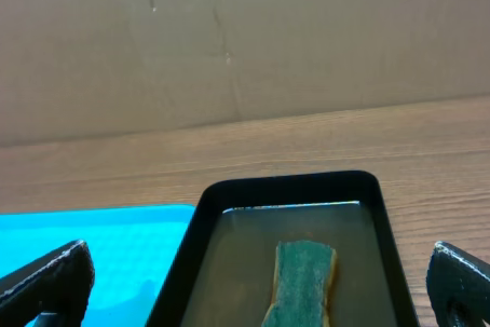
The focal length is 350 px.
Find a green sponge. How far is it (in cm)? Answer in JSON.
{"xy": [305, 258], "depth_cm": 29.0}
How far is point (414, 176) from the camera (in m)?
0.416
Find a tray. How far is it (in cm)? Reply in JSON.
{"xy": [322, 207], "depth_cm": 38.8}
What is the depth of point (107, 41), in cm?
62.2
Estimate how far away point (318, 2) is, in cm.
55.5
